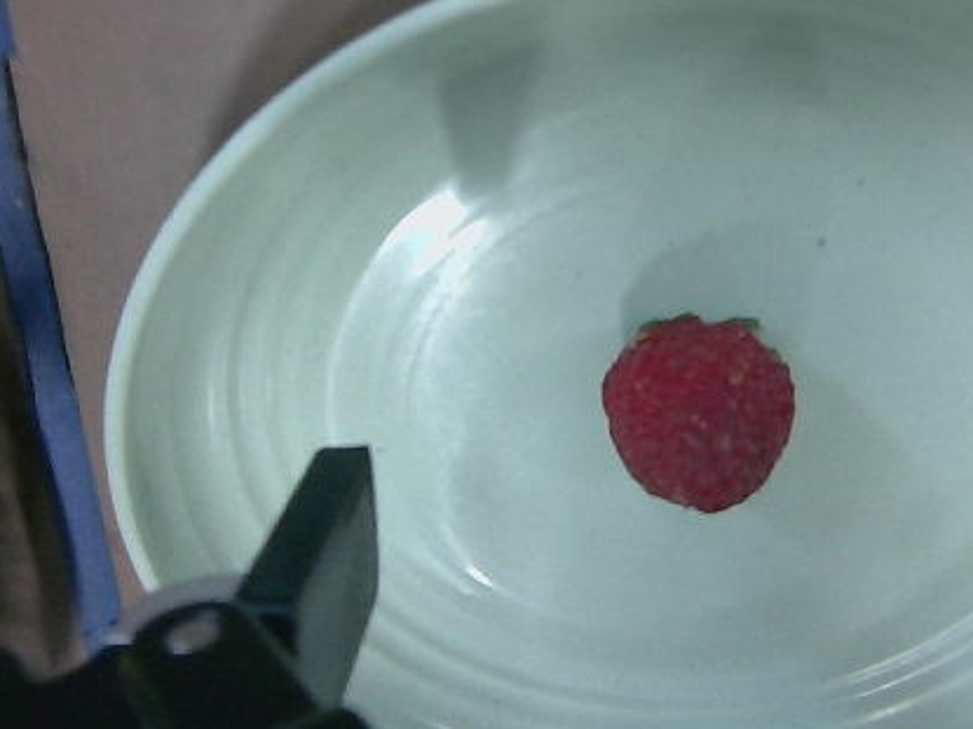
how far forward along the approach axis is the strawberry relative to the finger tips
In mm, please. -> ~10 mm
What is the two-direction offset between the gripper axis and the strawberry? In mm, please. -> 2 mm to the right; 7 mm up
